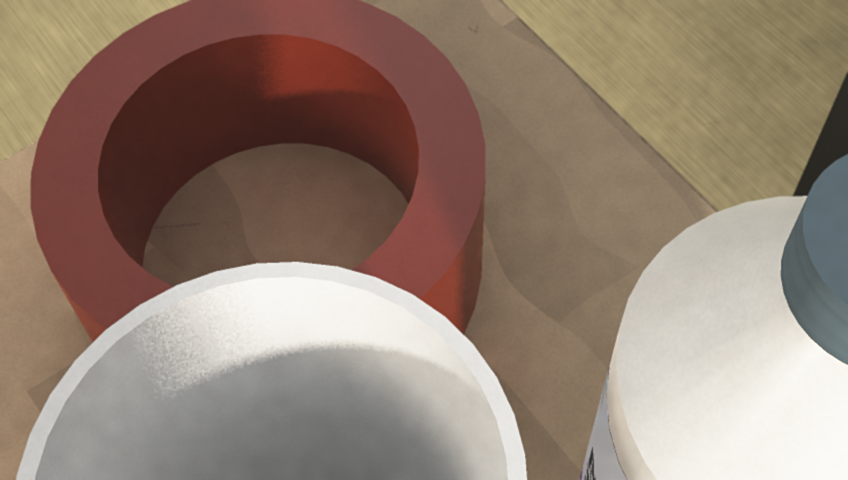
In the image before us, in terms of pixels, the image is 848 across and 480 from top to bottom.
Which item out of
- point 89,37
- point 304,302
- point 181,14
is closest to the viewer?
point 304,302

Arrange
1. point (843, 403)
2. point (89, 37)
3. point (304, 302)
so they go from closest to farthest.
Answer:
point (843, 403)
point (304, 302)
point (89, 37)

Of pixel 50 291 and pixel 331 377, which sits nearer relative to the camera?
pixel 331 377

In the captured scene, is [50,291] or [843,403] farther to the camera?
[50,291]

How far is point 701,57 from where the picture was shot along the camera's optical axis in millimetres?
1156

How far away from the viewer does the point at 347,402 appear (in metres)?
0.25

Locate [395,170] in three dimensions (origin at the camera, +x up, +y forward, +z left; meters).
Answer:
(0.019, 0.337, 0.008)

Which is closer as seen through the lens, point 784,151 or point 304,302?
point 304,302

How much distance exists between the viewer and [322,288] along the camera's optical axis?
0.708 ft

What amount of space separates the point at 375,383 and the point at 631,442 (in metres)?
0.06

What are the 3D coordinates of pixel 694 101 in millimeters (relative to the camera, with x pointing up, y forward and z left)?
(127, 1130, -247)

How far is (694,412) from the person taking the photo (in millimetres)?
189

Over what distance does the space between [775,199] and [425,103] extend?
0.11 meters

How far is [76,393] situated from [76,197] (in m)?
0.09

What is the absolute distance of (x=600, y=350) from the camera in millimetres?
318

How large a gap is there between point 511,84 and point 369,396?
14.7 cm

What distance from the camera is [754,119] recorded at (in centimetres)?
111.9

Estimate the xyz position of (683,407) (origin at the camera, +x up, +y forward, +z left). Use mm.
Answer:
(-26, 191, -40)

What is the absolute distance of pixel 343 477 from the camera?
0.27 m

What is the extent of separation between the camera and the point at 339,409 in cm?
25.0

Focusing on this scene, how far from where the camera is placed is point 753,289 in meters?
0.18

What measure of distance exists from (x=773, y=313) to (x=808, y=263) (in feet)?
0.06

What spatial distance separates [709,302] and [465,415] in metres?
0.05
